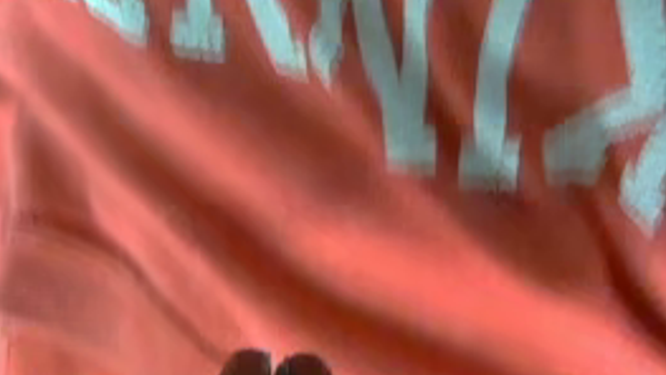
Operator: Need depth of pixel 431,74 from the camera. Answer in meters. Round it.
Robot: 0.14 meters.
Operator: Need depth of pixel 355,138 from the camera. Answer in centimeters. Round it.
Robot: I'd estimate 15 centimeters.
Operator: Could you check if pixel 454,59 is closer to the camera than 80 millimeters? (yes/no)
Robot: No.
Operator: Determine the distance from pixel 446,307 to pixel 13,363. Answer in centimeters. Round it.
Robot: Around 11 centimeters, point to point.
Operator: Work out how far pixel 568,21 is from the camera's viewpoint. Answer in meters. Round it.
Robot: Depth: 0.13 meters.
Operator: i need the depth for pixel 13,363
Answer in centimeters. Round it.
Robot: Depth: 19 centimeters.
